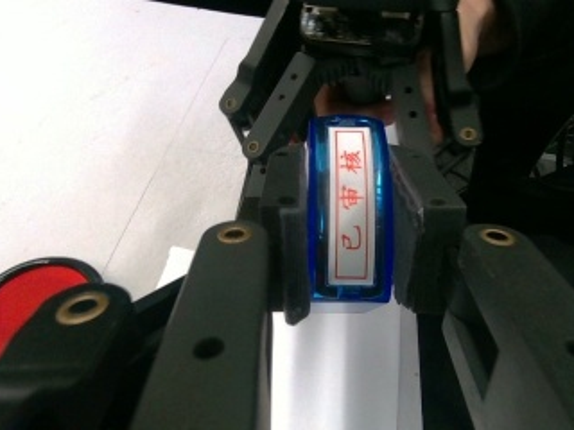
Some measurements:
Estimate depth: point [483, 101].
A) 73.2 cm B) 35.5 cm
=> B
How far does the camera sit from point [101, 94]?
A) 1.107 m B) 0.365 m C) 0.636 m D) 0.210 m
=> B
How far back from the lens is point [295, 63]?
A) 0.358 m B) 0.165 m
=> B
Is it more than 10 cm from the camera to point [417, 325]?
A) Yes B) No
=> A
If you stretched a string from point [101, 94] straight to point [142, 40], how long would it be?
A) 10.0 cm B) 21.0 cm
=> A
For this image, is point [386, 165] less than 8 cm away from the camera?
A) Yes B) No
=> B
